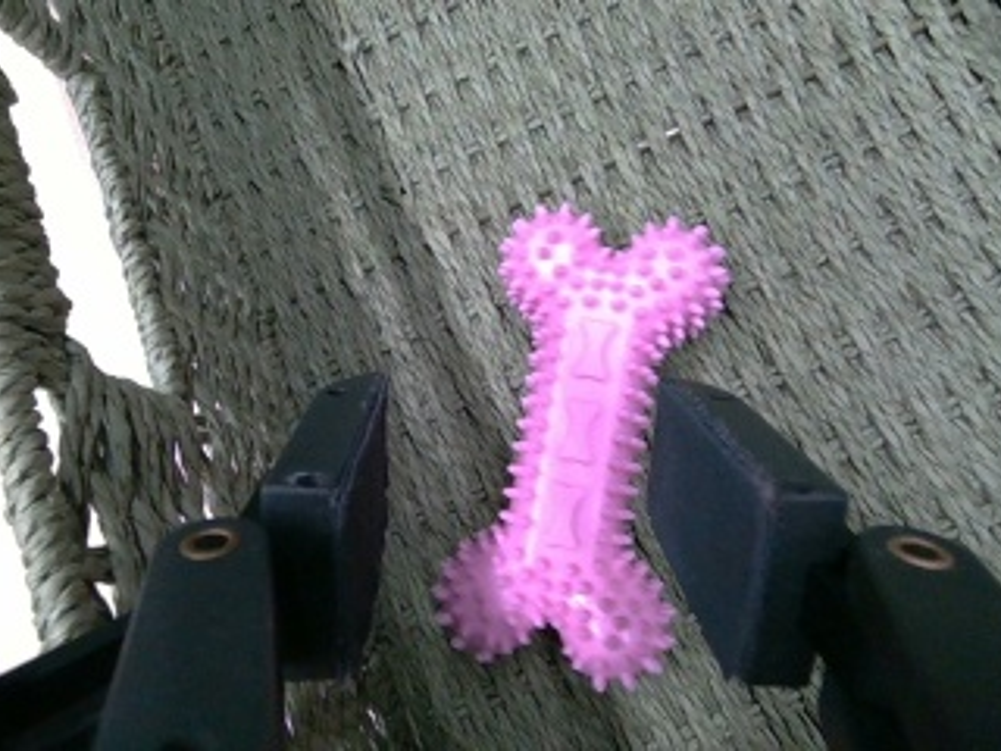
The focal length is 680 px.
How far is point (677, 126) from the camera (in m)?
0.202
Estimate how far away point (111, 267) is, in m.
0.231
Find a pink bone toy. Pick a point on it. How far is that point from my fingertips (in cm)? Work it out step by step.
Where the fingertips would meet: at (506, 414), depth ≈ 11.2 cm
Pink bone toy: at (548, 571), depth ≈ 16.1 cm
Ahead = object depth − fingertip depth = 16.1 − 11.2 = 4.9 cm
Right of the fingertips ≈ 1.4 cm
Down from the fingertips ≈ 4.0 cm
Distance = √(ahead² + right² + down²) = √(4.9² + 1.4² + 4.0²) = 6.5 cm
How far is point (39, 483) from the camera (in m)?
0.090
